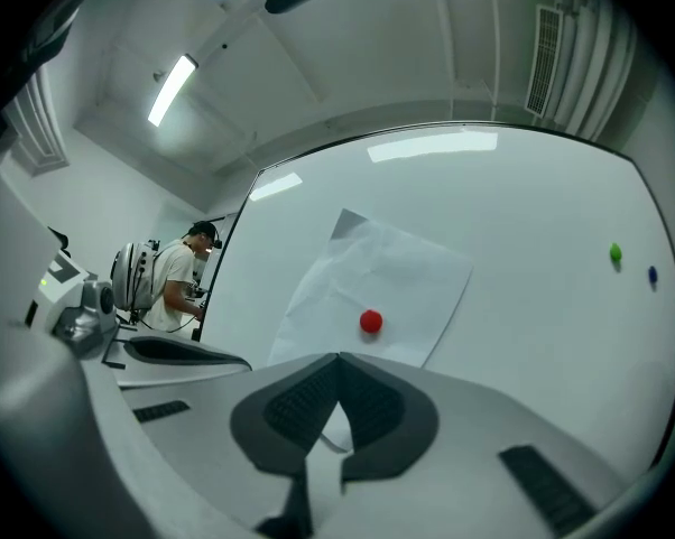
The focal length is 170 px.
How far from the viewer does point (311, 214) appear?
328mm

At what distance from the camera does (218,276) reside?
1.376 feet

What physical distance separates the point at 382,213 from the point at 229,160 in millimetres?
3343

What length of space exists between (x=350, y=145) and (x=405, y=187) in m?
0.21

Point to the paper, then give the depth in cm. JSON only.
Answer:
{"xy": [378, 294], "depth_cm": 22.0}

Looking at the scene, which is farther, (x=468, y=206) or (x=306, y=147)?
(x=306, y=147)

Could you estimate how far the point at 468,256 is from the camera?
184 millimetres

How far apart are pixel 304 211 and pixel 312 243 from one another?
0.09 meters

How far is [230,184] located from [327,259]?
3.46 m

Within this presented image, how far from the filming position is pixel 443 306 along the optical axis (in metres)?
0.18

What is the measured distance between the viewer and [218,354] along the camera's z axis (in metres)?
0.11

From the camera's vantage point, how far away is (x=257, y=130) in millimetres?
1775

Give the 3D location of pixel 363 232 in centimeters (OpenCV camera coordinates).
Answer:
(4.2, -5.8, 26.1)

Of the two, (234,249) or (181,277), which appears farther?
(181,277)

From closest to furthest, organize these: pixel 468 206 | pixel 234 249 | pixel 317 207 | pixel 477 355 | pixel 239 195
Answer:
1. pixel 477 355
2. pixel 468 206
3. pixel 317 207
4. pixel 234 249
5. pixel 239 195

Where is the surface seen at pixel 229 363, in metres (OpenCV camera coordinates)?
(-0.079, 0.069, 0.103)

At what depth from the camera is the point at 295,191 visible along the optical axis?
38.2 cm

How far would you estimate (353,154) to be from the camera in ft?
1.12
